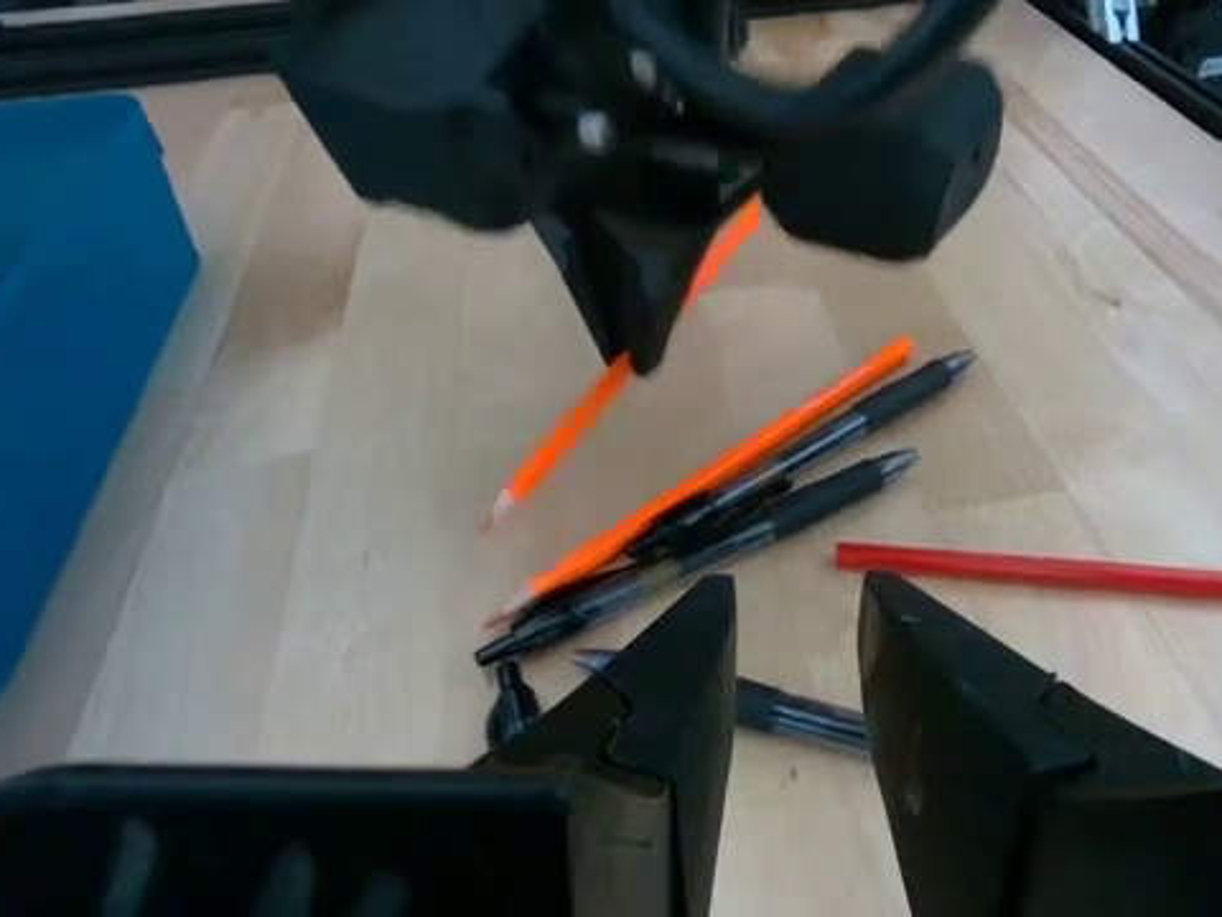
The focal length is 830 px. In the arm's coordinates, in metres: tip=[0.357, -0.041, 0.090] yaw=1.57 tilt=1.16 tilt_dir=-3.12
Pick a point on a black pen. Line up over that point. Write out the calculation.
Black pen: pixel (780, 711)
Where the gripper would land: (792, 882)
Offset right in the image ≈ -0.001 m
Offset up in the image ≈ 0.038 m
Image right, in the arm's axes = (cos(yaw), sin(yaw)) = (cos(1.57), sin(1.57)) = (0.001, 1.000)
Image up, in the arm's axes = (-sin(yaw), cos(yaw)) = (-1.000, 0.001)
Move = offset right × image right + offset up × image up = -0.001 × (0.001, 1.000) + 0.038 × (-1.000, 0.001) = (-0.038, -0.001) m
Goal = tip + move = (0.357, -0.041) + (-0.038, -0.001) = (0.319, -0.042) m
Length of the move = √((-0.038)² + (-0.001)²) = 0.038 m
Lined up before the move (within 0.02 m)? 0.038 ≥ 0.02, so no
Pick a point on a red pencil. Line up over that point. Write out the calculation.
Red pencil: pixel (1151, 582)
Where the gripper would land: (792, 882)
Offset right in the image ≈ 0.103 m
Offset up in the image ≈ 0.076 m
Image right, in the arm's axes = (cos(yaw), sin(yaw)) = (cos(1.57), sin(1.57)) = (0.001, 1.000)
Image up, in the arm's axes = (-sin(yaw), cos(yaw)) = (-1.000, 0.001)
Move = offset right × image right + offset up × image up = 0.103 × (0.001, 1.000) + 0.076 × (-1.000, 0.001) = (-0.076, 0.103) m
Goal = tip + move = (0.357, -0.041) + (-0.076, 0.103) = (0.281, 0.062) m
Length of the move = √((-0.076)² + 0.103²) = 0.128 m
Lined up before the move (within 0.02 m)? 0.128 ≥ 0.02, so no
